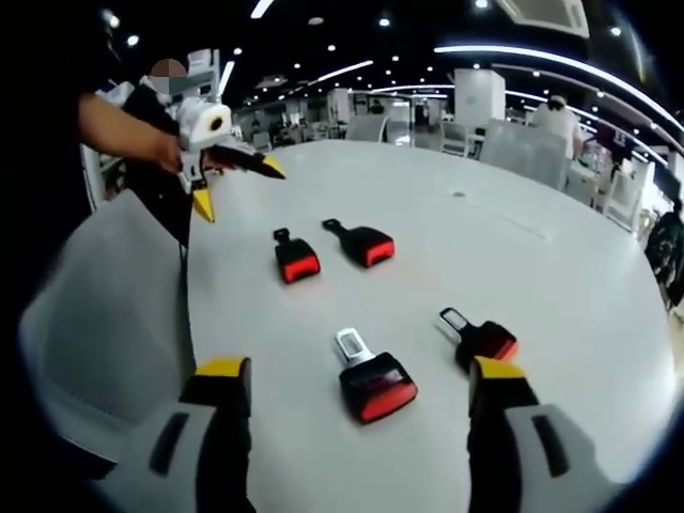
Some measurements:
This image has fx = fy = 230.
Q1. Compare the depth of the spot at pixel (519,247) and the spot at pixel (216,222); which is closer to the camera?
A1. The spot at pixel (519,247).

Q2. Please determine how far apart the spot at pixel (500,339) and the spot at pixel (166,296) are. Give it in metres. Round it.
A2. 0.42 meters.

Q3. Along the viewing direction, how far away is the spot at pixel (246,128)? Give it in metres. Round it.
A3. 5.00 meters.

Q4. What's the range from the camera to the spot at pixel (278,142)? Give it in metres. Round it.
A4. 5.31 meters.

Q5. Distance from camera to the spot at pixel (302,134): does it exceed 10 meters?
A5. No.

